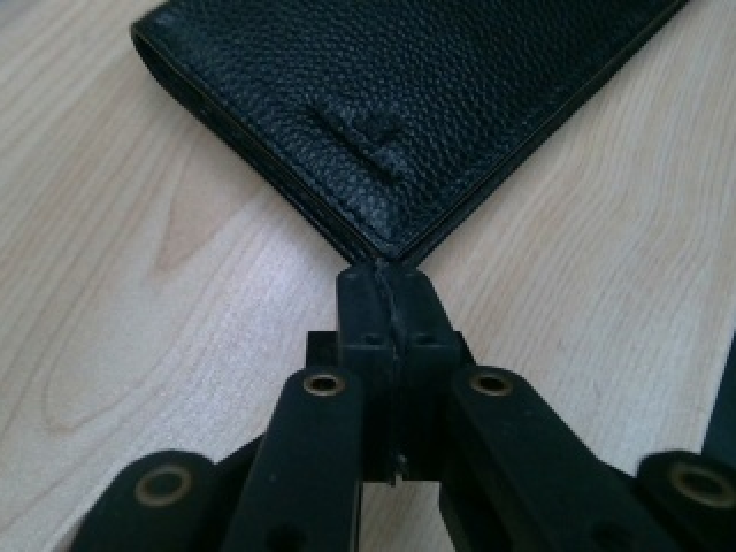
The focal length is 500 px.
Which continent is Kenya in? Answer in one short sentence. Kenya is in Africa.
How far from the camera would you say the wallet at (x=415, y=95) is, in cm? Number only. 12.4
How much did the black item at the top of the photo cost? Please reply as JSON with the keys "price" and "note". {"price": null, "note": "The photo doesn't show what it cost, so I can't tell."}
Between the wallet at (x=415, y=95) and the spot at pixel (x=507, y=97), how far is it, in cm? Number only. 2.4
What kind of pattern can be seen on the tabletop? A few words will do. Light wood grain
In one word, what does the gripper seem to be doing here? Grasping
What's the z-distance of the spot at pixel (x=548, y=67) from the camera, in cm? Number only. 13.4
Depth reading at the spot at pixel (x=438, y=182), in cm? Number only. 11.7
